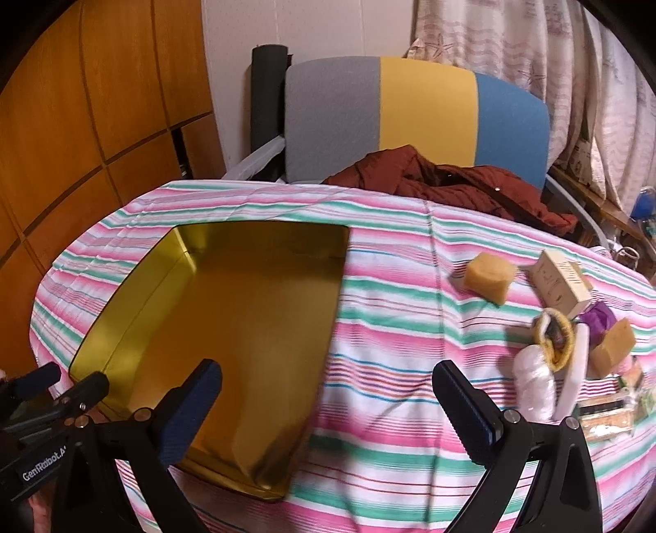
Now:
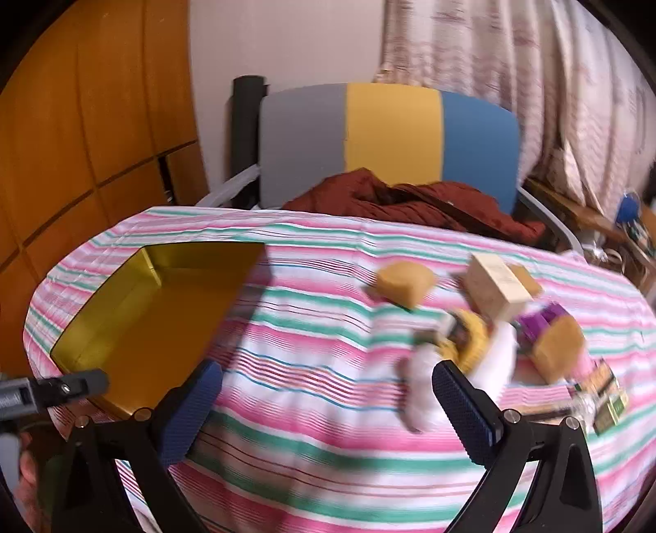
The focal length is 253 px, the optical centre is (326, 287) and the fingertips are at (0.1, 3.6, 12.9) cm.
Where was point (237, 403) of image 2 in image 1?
[351, 423]
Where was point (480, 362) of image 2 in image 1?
[571, 360]
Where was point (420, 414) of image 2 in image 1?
[535, 414]
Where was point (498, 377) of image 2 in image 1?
[582, 372]
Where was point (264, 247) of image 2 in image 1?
[345, 229]
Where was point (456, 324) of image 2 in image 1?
[550, 323]
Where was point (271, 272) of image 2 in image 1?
[347, 258]
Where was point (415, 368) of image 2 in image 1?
[528, 369]
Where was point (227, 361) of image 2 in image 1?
[325, 372]
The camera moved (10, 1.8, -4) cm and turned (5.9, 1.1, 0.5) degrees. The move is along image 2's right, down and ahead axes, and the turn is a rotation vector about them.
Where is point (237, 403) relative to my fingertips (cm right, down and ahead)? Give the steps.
Match in image 1: (351, 423)
Lens distortion: too large to triangulate
Estimated depth ≈ 20.9 cm
Right of the camera ≈ -8.3 cm
Down from the camera ≈ 10.8 cm
From the fingertips = (right, down, depth) - fingertips = (-8.3, 10.8, 20.9) - (0.1, 3.6, 12.9) = (-8.4, 7.2, 8.0) cm
Would the fingertips close on that exact spot? no
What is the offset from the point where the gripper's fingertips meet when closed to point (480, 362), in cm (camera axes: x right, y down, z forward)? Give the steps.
Match in image 1: (571, 360)
Lens distortion: too large to triangulate
Estimated depth ≈ 18.3 cm
Right of the camera ≈ 13.4 cm
Down from the camera ≈ 6.5 cm
From the fingertips = (right, down, depth) - fingertips = (13.4, 6.5, 18.3) - (0.1, 3.6, 12.9) = (13.3, 2.9, 5.4) cm
Would the fingertips close on that exact spot? no
